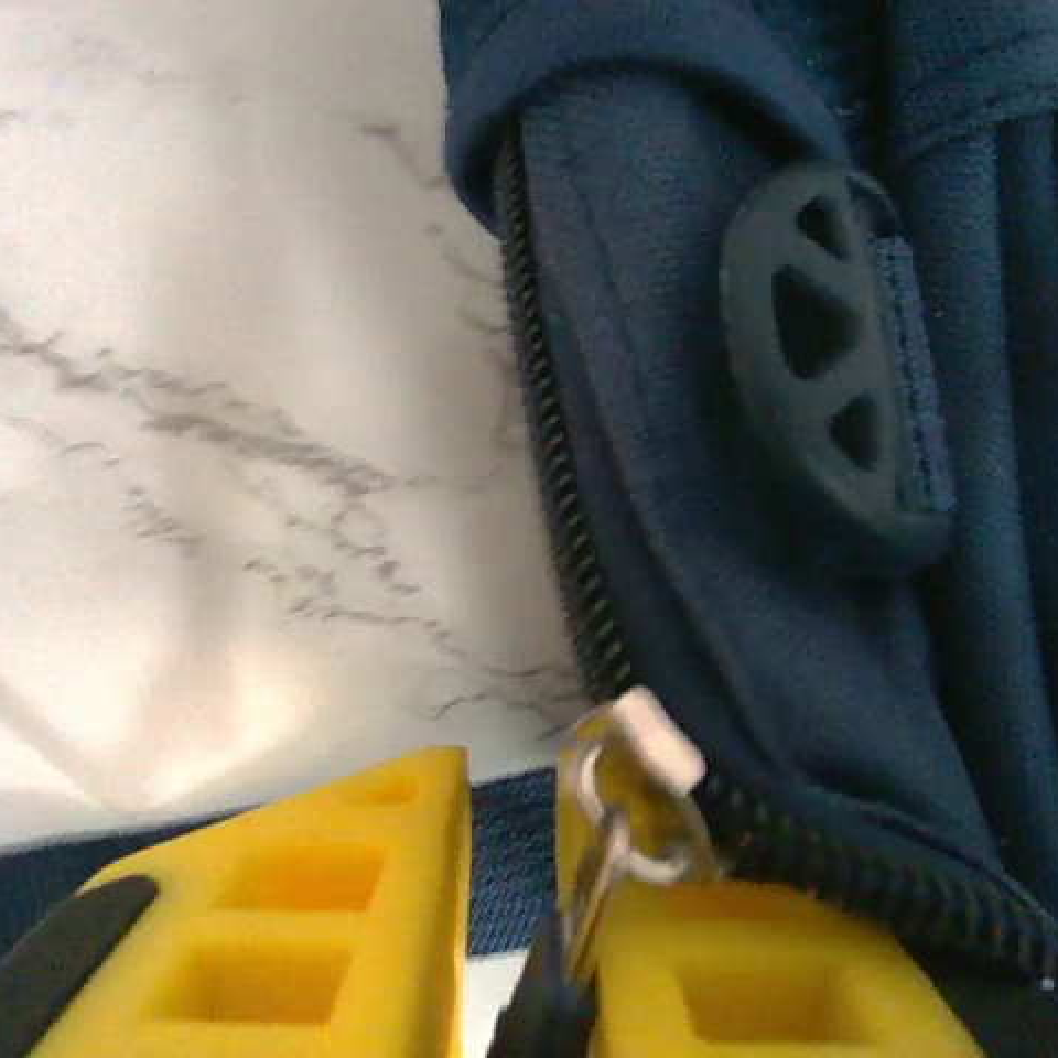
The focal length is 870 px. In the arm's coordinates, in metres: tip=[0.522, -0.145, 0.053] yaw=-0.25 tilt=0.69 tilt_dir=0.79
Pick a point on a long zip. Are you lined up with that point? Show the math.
Long zip: at (944, 909)
Where the gripper would land if it went straight down: (422, 738)
Error right in the picture ≈ 0.013 m
Error up in the picture ≈ 0.001 m
Picture right, in the arm's axes = (cos(yaw), sin(yaw)) = (cos(-0.25), sin(-0.25)) = (0.969, -0.247)
Picture up, in the arm's axes = (-sin(yaw), cos(yaw)) = (0.247, 0.969)
Move = error right × picture right + error up × picture up = 0.013 × (0.969, -0.247) + 0.001 × (0.247, 0.969) = (0.013, -0.002) m
Goal = tip + move = (0.522, -0.145) + (0.013, -0.002) = (0.535, -0.147) m
Length of the move = √(0.013² + (-0.002)²) = 0.013 m
Lined up (within 0.02 m)? 0.013 < 0.02, so yes
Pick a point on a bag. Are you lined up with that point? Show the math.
Bag: at (862, 292)
Where the gripper would land if it went straight down: (422, 738)
Error right in the picture ≈ 0.033 m
Error up in the picture ≈ 0.055 m
Picture right, in the arm's axes = (cos(yaw), sin(yaw)) = (cos(-0.25), sin(-0.25)) = (0.969, -0.247)
Picture up, in the arm's axes = (-sin(yaw), cos(yaw)) = (0.247, 0.969)
Move = error right × picture right + error up × picture up = 0.033 × (0.969, -0.247) + 0.055 × (0.247, 0.969) = (0.046, 0.045) m
Goal = tip + move = (0.522, -0.145) + (0.046, 0.045) = (0.568, -0.100) m
Length of the move = √(0.046² + 0.045²) = 0.064 m
Lined up (within 0.02 m)? 0.064 ≥ 0.02, so no
